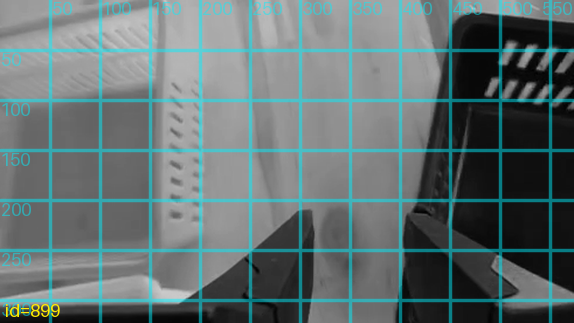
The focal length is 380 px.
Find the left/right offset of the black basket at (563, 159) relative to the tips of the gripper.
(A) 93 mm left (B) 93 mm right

B

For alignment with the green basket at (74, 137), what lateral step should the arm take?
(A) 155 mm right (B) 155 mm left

B

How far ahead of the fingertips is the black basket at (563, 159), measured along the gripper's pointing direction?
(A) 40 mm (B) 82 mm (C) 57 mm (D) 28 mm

C

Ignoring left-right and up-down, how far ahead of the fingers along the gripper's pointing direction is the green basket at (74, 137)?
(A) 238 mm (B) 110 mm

B

